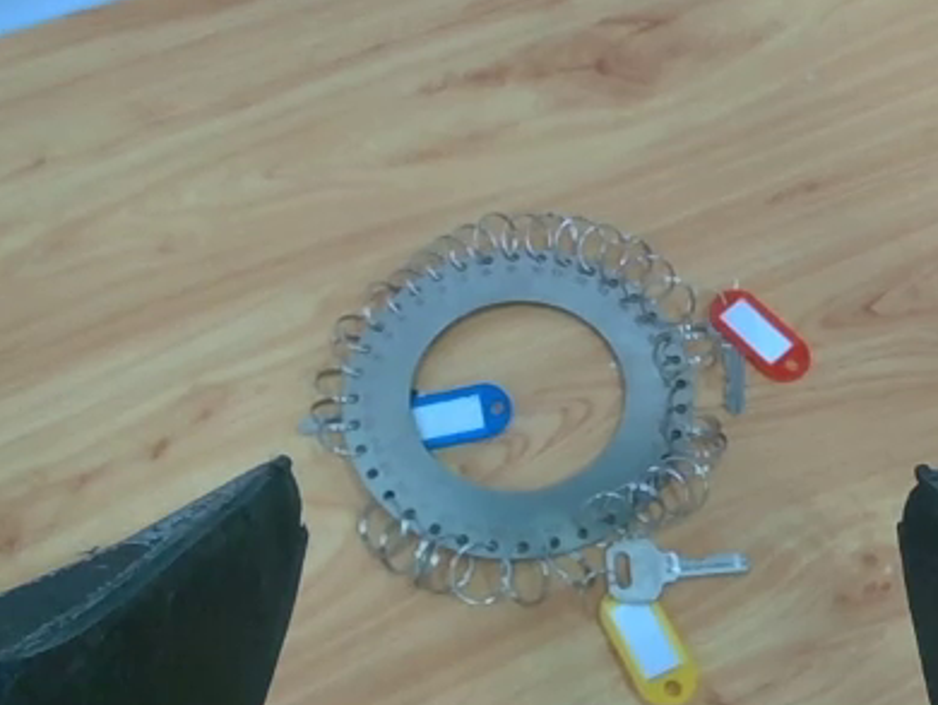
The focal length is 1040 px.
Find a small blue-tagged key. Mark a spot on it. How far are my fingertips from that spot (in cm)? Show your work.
Where the fingertips would meet: at (600, 488), depth: about 14.9 cm
Small blue-tagged key: at (460, 415), depth: about 41.7 cm
Forward = object depth - fingertip depth = 41.7 - 14.9 = 26.8 cm
Right of the fingertips: about -5.9 cm
Down from the fingertips: about 0.2 cm
Total distance = sqrt(forward^2 + right^2 + down^2) = sqrt(26.8^2 + (-5.9)^2 + 0.2^2) = 27.4 cm
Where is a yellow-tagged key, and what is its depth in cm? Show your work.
Position in the image: (638, 626)
Edges: (622, 601), (681, 703)
Size in the image = sqrt((681 - 622)^2 + (703 - 601)^2) = 118 px
Actual size: about 4.1 cm
Distance from the camera = focal length * actual size / size in the image = 1040 * 4.1 / 118 = 36.1 cm
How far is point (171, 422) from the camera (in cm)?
42.7
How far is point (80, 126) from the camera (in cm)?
50.5
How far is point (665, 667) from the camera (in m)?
0.369
